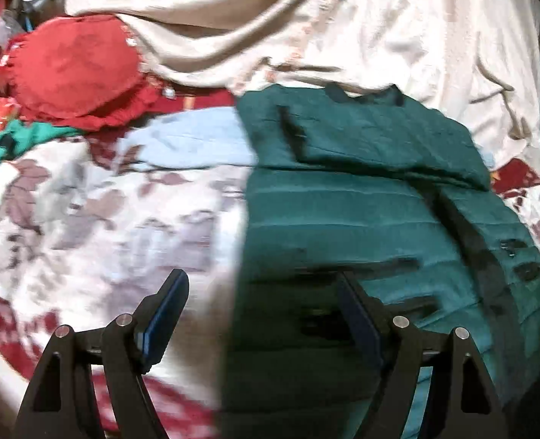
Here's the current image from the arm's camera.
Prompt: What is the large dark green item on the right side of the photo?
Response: A piece of clothing, like a jacket

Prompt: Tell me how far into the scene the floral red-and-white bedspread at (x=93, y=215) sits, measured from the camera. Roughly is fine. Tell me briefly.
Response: Close to 25 cm.

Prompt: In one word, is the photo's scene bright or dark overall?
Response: Bright

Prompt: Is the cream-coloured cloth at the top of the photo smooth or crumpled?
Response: Crumpled

